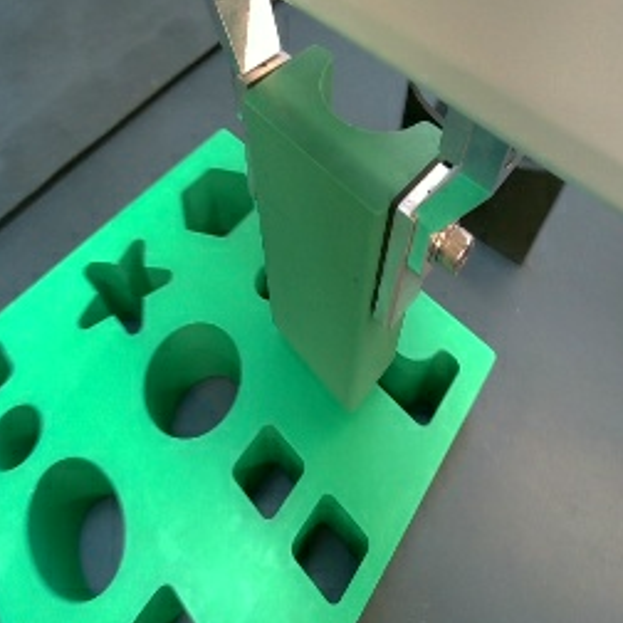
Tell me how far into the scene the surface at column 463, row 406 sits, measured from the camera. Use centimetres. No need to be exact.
20 cm
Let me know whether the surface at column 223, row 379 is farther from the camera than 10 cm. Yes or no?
yes
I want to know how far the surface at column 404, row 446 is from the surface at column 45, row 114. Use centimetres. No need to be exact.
36 cm
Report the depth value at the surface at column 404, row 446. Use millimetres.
192 mm
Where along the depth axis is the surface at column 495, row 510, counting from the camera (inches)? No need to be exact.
9 in
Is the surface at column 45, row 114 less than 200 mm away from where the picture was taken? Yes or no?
no
